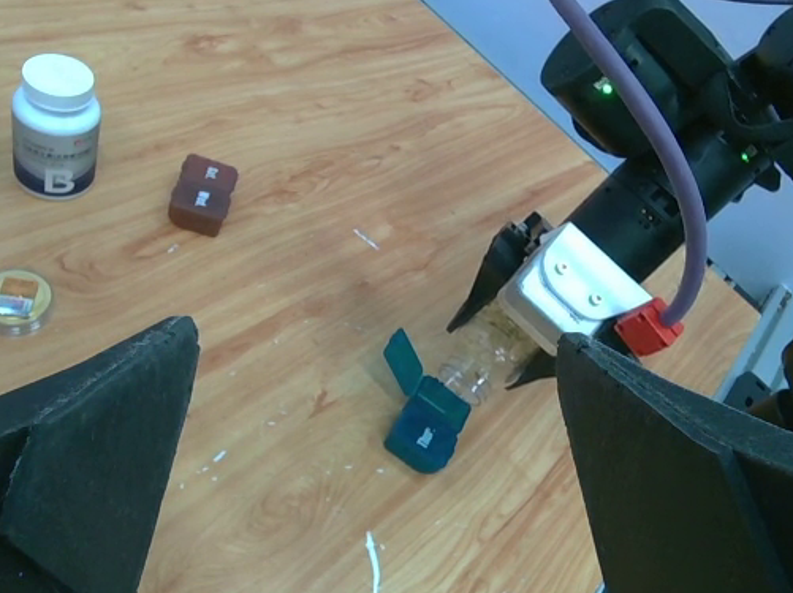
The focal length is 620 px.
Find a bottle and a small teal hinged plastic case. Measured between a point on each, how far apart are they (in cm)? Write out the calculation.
Bottle: at (56, 106), depth ≈ 36.4 cm
Small teal hinged plastic case: at (424, 430), depth ≈ 39.2 cm
Difference in the image plane ≈ 29.7 cm
Depth difference = 39.2 − 36.4 = 2.8 cm
Total distance = √(difference in the image plane² + depth difference²) = √(29.7² + 2.8²) = 29.8 cm
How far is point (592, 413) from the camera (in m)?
0.122
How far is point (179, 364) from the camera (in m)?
0.139
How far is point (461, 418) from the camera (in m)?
0.410
